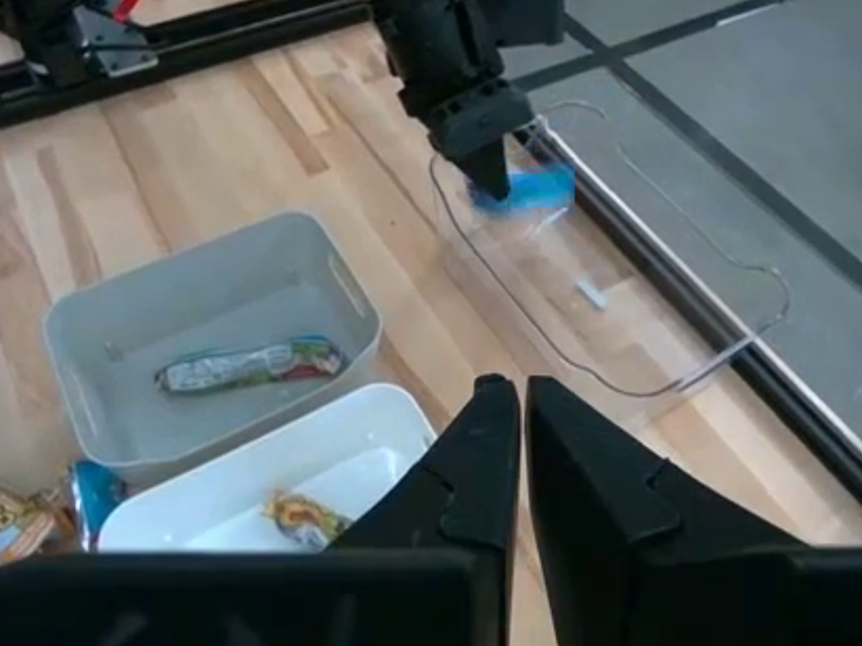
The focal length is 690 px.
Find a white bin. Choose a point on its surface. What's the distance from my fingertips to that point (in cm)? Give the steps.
Where the fingertips would meet: pixel (538, 411), depth ~ 10.9 cm
White bin: pixel (256, 288), depth ~ 54.4 cm
Ahead = object depth - fingertip depth = 54.4 - 10.9 = 43.5 cm
Right of the fingertips ~ -18.1 cm
Down from the fingertips ~ -2.4 cm
Straight-line distance = sqrt(ahead**2 + right**2 + down**2) = sqrt(43.5**2 + (-18.1)**2 + (-2.4)**2) = 47.2 cm
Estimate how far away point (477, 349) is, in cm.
55.3
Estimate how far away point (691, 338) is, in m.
0.57
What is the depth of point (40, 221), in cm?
59.7
